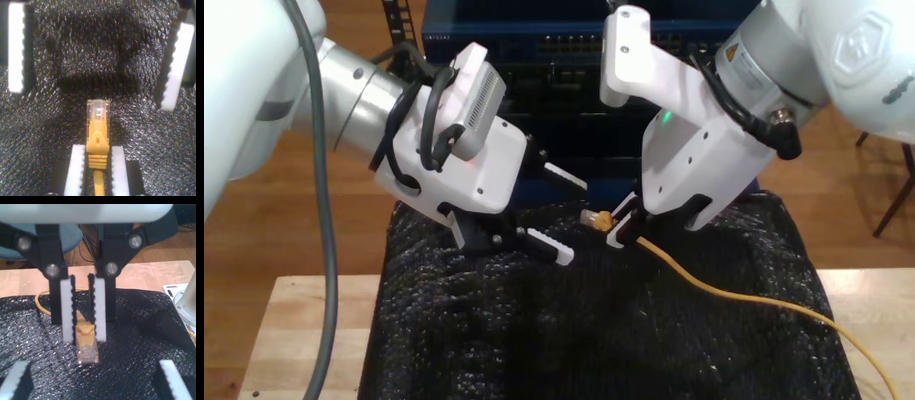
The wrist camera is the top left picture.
What distance is the spot at 154,59 from the camera at (cm)? -> 39.8 cm
What distance is the spot at 36,46 from the camera at (cm)? -> 40.7 cm
What distance is the spot at 36,79 from the camera at (cm)? -> 40.1 cm
What distance is the spot at 58,58 from the camera at (cm)? -> 40.4 cm
What distance is the spot at 59,141 from the camera at (cm)? -> 38.9 cm
What distance is the spot at 4,98 from the camera at (cm)? -> 40.0 cm
Determine the distance from the spot at 141,21 to the spot at 59,141. Use cm. -> 23.2 cm
does the spot at 141,21 exceed 20 cm in distance from the camera
Yes or no? -> Yes
